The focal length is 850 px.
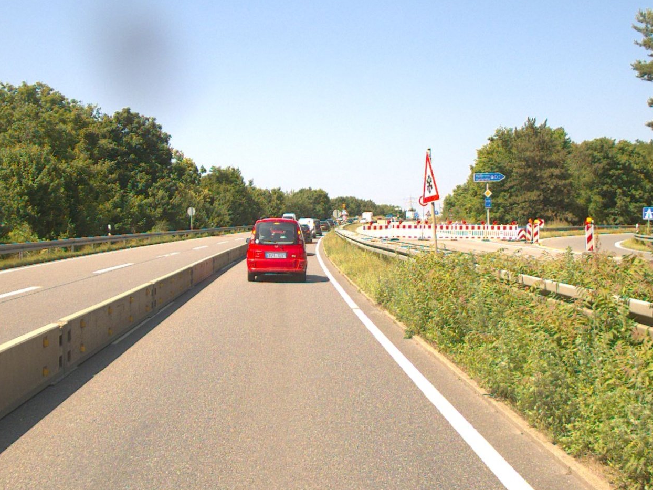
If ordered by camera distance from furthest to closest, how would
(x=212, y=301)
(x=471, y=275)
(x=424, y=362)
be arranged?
(x=212, y=301), (x=471, y=275), (x=424, y=362)

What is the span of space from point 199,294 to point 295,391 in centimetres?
1061

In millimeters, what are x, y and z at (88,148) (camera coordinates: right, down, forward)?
(-19056, -7340, 67067)

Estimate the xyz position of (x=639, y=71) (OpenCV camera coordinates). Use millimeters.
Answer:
(16807, -8926, 46202)

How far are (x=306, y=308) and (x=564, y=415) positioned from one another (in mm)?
9676

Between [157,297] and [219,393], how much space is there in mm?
7254

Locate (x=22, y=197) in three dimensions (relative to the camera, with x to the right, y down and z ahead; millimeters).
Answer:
(-16458, -2424, 45212)

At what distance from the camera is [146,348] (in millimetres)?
10262

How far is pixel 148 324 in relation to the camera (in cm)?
1289

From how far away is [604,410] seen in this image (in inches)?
227

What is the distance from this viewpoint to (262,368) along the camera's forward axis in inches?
354

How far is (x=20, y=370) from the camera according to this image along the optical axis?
6.89m

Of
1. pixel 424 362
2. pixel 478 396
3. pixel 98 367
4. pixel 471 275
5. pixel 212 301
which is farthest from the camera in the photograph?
pixel 212 301

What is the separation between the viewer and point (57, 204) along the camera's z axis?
4719 cm

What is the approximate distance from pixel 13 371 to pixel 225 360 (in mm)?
3083

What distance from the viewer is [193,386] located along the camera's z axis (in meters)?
7.83

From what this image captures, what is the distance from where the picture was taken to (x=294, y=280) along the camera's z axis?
23321 mm

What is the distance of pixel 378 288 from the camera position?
16.7m

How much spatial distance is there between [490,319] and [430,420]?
252 centimetres

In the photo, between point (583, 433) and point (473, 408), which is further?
point (473, 408)

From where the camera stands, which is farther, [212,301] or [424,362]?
[212,301]

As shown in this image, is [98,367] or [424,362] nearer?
[98,367]

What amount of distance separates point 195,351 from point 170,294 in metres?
6.20
